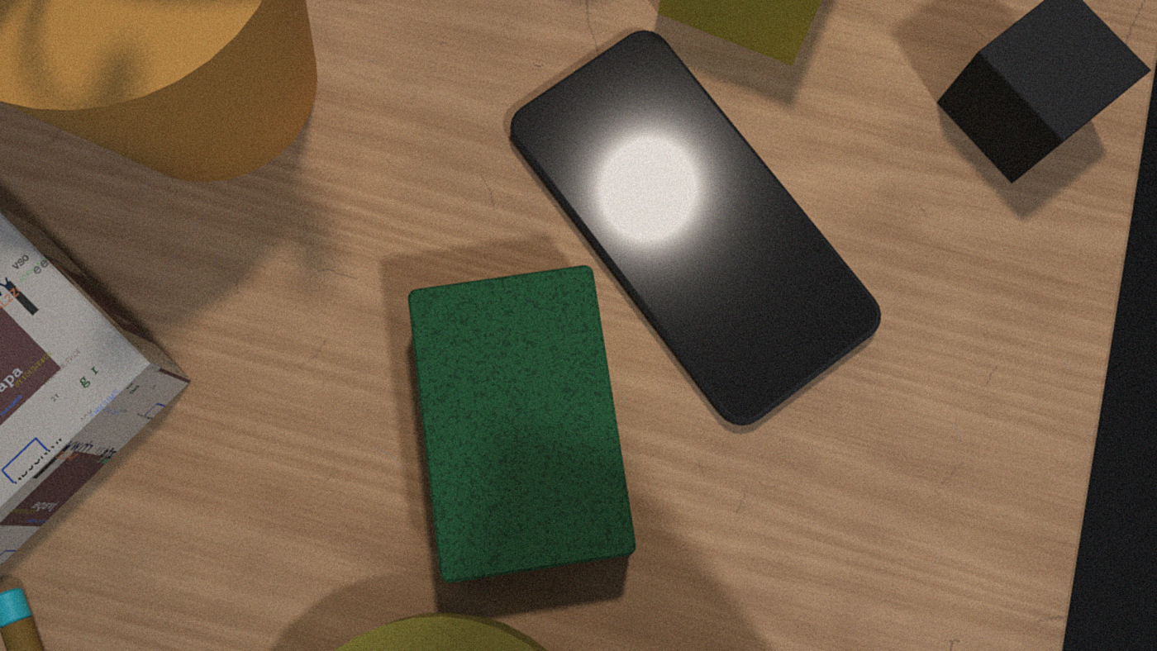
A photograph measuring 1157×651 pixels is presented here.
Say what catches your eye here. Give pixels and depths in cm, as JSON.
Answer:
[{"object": "sponge", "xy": [519, 425], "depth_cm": 33.7}]

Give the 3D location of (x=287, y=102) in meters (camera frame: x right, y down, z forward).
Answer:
(-0.102, -0.078, 0.358)

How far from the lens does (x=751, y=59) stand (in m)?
0.399

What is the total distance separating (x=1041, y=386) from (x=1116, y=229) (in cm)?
6.9

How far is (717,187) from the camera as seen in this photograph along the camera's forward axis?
37.9 cm

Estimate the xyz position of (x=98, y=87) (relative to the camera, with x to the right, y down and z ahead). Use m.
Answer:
(-0.133, -0.066, 0.282)

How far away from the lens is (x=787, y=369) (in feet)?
1.197

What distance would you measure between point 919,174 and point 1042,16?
0.224ft

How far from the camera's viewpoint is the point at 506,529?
33.0 centimetres

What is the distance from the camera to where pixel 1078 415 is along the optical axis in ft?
1.214

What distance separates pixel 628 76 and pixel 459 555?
0.617 ft

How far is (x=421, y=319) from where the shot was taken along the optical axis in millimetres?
344

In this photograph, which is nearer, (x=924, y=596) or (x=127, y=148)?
(x=127, y=148)

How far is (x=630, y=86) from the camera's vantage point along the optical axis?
15.25 inches

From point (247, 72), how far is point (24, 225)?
0.384 ft

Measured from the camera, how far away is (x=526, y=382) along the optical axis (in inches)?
13.38

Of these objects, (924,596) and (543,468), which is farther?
(924,596)

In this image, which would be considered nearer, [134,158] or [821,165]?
[134,158]
